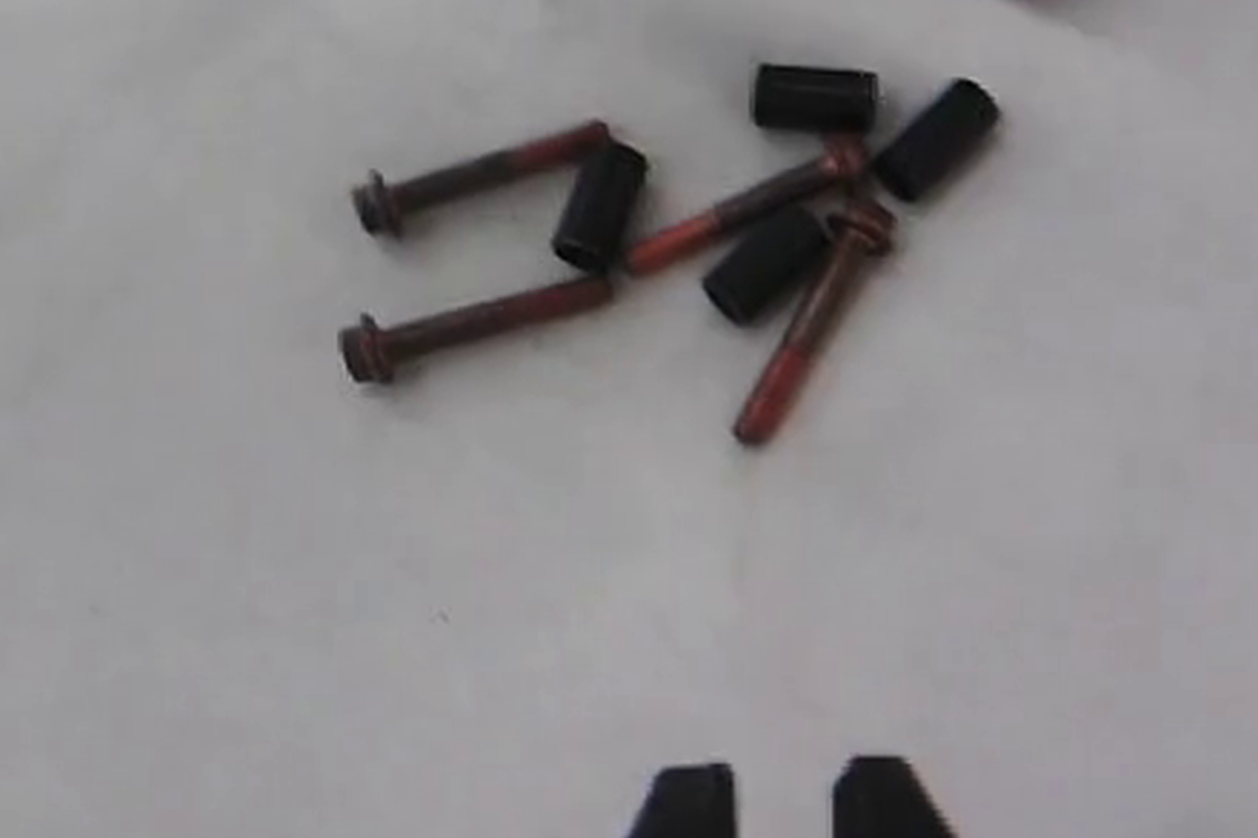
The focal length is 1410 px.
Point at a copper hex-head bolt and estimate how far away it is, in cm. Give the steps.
Position in the image: (842, 167)
Edges: (626, 269), (867, 148)
Apparent span = √((867 - 626)² + (269 - 148)²) = 270 px
Actual span ≈ 7.5 cm
Distance from the camera = focal length × actual span / apparent span = 1410 × 7.5 / 270 = 39.2 cm
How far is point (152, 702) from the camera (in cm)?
37.1
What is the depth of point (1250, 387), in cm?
37.4
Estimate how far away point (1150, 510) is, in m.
0.37
